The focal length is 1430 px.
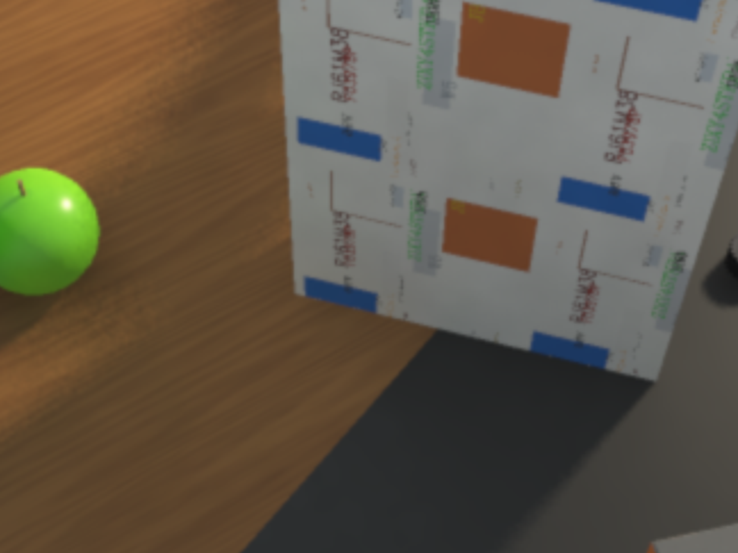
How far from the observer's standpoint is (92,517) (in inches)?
25.83

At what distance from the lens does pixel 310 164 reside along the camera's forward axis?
643 mm

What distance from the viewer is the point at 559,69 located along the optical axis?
0.553 m

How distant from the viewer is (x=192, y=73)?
32.32 inches

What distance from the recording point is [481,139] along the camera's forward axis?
0.598 meters

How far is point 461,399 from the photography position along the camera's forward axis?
69.4 cm

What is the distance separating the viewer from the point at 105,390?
696 mm

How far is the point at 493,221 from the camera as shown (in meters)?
0.639

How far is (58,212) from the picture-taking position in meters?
0.692
